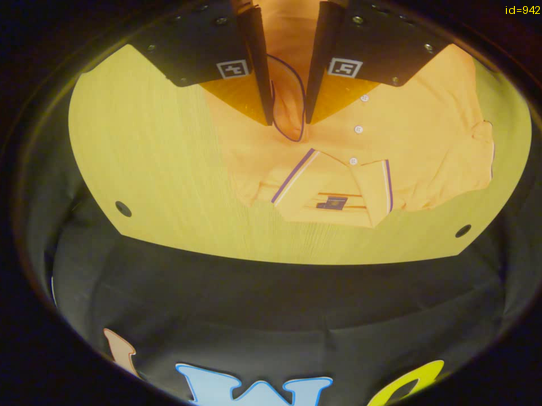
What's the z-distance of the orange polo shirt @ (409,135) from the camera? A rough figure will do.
The orange polo shirt @ (409,135) sits about 0.14 m away.
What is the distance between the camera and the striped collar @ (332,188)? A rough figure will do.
Estimated at 0.21 m.
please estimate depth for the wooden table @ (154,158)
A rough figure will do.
It's roughly 0.22 m from the lens.
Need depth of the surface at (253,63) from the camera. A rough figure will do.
The depth is 0.06 m.
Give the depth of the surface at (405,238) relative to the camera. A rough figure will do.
Its depth is about 0.28 m.
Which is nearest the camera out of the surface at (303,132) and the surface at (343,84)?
That's the surface at (343,84).
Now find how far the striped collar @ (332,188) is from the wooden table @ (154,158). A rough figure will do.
~0.25 m
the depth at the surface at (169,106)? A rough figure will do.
The depth is 0.16 m.
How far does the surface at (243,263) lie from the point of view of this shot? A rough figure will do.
Approximately 0.41 m.
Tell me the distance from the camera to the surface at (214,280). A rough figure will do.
About 0.38 m from the camera.
